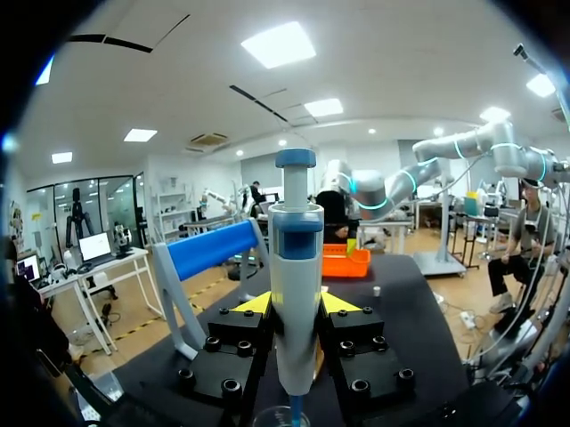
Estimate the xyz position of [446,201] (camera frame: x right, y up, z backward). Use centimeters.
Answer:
(197.9, 27.8, -186.8)

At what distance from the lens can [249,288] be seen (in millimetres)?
656

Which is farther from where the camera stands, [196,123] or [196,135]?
[196,135]

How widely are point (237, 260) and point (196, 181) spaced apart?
10.752ft

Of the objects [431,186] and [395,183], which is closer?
[395,183]

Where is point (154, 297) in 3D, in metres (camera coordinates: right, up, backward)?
(-1.859, -0.995, -1.861)

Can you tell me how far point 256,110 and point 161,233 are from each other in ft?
11.396

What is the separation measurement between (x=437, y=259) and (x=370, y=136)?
3.769 meters

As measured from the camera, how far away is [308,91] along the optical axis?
233.0cm

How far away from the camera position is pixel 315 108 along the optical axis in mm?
2869

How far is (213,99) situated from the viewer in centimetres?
212.7

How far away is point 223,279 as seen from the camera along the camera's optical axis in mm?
2506

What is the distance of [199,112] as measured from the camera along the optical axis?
242.5 centimetres

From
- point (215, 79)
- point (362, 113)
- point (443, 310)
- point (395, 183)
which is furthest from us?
point (362, 113)

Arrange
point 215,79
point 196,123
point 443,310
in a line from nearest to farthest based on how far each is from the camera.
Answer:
point 443,310 < point 215,79 < point 196,123

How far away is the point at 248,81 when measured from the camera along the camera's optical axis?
6.173 feet

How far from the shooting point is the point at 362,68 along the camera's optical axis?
5.443 ft

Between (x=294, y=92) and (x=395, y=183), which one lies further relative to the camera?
(x=294, y=92)

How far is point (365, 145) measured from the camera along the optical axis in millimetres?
4912

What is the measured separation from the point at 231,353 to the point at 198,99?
117.15 inches

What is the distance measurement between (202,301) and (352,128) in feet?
14.538

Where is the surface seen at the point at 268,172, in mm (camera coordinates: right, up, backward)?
(-860, 1683, -6095)

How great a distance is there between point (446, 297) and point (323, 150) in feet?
16.151
